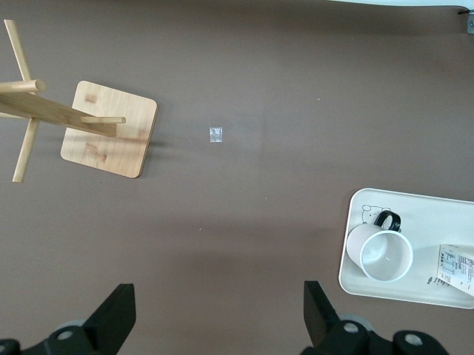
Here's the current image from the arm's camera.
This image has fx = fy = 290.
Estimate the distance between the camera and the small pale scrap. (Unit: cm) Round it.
57
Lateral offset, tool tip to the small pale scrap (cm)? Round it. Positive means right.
-4
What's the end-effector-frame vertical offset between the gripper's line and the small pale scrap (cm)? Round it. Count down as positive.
-12
